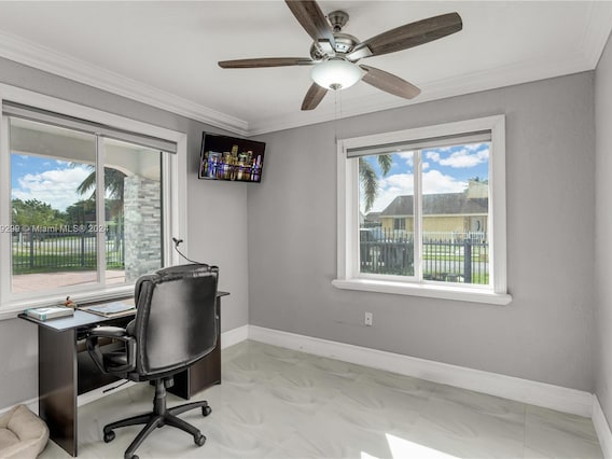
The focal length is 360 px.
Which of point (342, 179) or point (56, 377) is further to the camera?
point (342, 179)

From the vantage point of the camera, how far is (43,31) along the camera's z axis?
2174 mm

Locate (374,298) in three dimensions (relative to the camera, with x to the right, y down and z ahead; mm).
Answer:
(631, 640, 3259)

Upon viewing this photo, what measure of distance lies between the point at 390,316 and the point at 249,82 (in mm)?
2326

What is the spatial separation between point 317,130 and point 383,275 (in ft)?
5.18

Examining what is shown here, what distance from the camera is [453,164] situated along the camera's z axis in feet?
9.87

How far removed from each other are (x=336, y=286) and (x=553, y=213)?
1.87m

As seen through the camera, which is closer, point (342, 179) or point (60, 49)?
point (60, 49)

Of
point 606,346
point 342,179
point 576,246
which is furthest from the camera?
point 342,179

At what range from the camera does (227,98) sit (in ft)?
10.7

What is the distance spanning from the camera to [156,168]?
3362 mm

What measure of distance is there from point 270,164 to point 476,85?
6.97 feet

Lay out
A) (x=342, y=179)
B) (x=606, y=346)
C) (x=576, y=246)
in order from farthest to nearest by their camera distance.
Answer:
1. (x=342, y=179)
2. (x=576, y=246)
3. (x=606, y=346)

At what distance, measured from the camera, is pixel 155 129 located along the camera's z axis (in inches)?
124

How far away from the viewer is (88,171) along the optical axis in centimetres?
283

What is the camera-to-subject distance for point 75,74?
8.51 feet

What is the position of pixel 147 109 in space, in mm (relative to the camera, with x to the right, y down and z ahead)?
(-1369, -1036, 3110)

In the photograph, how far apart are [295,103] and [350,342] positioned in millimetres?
2326

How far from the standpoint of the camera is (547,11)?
73.9 inches

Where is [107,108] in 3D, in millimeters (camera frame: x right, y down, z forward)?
(-1551, -947, 2826)

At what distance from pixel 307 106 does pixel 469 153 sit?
144 cm

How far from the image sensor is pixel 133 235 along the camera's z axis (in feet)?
10.4

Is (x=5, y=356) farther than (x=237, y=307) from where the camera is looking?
No
